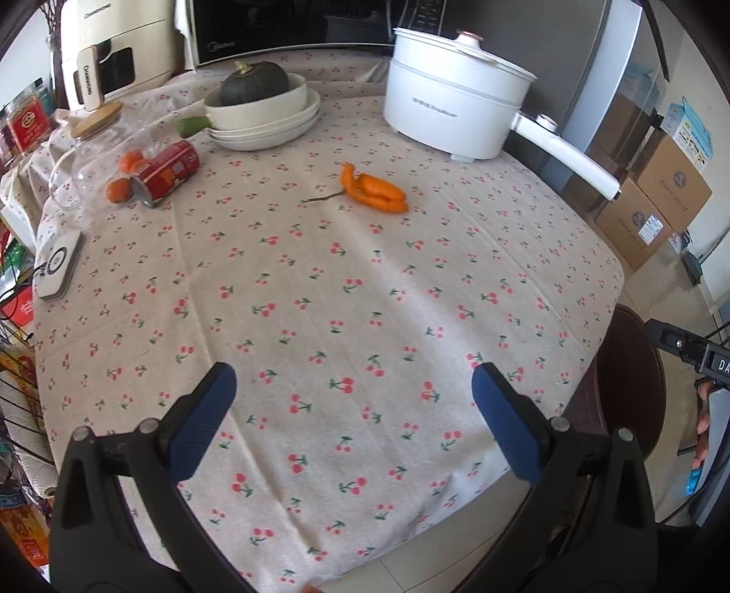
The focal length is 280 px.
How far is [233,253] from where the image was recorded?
0.810 ft

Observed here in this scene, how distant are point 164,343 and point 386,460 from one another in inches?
7.69

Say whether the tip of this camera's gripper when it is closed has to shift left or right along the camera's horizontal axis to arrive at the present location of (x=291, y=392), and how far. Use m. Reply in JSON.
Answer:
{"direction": "left", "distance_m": 0.044}

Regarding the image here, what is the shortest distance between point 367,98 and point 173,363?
52.7 cm

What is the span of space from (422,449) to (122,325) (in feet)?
0.90

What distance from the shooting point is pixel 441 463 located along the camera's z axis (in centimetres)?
16.3

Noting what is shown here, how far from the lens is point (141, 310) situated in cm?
20.2

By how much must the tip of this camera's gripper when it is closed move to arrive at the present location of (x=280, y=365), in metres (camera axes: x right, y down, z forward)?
(-0.054, 0.023, 0.067)

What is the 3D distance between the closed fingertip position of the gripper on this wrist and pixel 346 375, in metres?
0.07

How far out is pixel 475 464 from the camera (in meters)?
0.16

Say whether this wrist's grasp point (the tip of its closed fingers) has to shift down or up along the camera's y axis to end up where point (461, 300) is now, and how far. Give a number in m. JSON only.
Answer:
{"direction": "up", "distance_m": 0.023}

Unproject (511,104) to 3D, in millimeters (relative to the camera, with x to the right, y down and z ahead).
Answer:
(228, -263, 293)

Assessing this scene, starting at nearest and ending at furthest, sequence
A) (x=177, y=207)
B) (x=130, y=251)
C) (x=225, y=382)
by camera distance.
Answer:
1. (x=225, y=382)
2. (x=130, y=251)
3. (x=177, y=207)

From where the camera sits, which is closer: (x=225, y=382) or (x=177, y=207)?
(x=225, y=382)

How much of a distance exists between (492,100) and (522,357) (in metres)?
0.33

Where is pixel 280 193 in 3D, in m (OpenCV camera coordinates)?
(-0.082, -0.106, 0.298)

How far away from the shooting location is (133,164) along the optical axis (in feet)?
0.90

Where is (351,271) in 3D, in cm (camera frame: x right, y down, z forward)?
(-0.2, -1.4, 25.0)

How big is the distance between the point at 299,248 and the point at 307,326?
80mm

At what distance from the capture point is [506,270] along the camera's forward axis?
10.21 inches

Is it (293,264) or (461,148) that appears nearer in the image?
(293,264)

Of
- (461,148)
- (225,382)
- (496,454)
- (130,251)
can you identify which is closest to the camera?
(225,382)

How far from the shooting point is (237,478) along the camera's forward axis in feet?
0.48

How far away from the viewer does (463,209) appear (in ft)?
1.01

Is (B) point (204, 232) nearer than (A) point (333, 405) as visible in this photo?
No

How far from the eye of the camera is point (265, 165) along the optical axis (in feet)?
1.07

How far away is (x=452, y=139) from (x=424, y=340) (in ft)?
0.98
